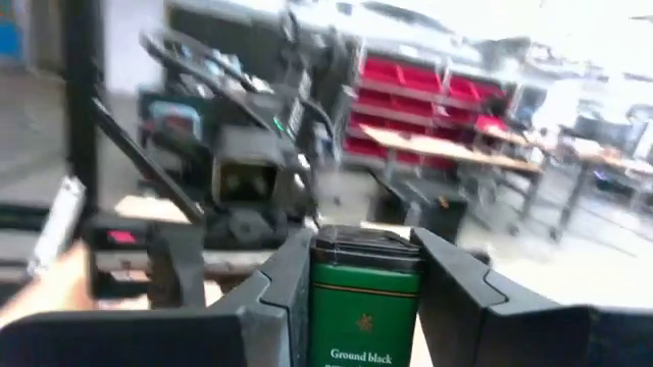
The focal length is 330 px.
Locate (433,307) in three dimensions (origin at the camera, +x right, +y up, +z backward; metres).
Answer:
(0.026, -0.031, -0.083)

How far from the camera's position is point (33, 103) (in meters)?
3.755

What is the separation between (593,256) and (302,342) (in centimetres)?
421.1

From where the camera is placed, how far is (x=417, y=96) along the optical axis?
12.786ft

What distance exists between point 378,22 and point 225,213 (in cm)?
423.6

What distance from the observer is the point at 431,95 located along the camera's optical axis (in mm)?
3909

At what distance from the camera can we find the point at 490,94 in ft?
13.038

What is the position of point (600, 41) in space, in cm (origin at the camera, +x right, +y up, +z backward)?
(313.0, 163.1, -379.4)

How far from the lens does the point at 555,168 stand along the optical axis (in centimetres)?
381.8

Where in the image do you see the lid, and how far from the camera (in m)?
(367, 245), 0.090 m

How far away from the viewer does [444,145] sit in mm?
3603

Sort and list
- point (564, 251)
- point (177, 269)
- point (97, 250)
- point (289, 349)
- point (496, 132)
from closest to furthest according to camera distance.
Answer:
point (289, 349), point (177, 269), point (97, 250), point (564, 251), point (496, 132)

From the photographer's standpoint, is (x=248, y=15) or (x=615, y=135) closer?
(x=248, y=15)

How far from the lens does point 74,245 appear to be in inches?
21.45

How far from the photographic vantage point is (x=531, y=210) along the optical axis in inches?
149.98

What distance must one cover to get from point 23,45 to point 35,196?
2.596m

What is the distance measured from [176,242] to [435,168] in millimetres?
3716

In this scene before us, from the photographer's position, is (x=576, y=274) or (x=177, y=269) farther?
(x=576, y=274)
